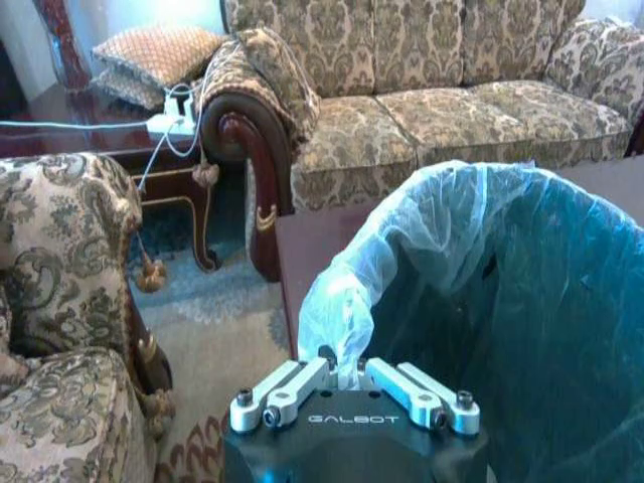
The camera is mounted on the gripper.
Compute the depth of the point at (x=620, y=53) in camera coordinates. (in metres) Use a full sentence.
The point at (x=620, y=53) has a depth from the camera of 1.60 m.

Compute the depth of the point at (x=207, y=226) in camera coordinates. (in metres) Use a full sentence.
The point at (x=207, y=226) has a depth from the camera of 1.49 m.

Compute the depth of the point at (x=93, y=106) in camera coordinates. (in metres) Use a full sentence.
The point at (x=93, y=106) has a depth from the camera of 1.47 m.

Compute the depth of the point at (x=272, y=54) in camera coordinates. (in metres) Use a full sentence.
The point at (x=272, y=54) has a depth from the camera of 1.27 m.

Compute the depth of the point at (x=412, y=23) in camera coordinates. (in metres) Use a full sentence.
The point at (x=412, y=23) has a depth from the camera of 1.71 m.

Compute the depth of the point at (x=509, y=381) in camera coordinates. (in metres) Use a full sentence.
The point at (x=509, y=381) has a depth from the camera of 0.27 m.

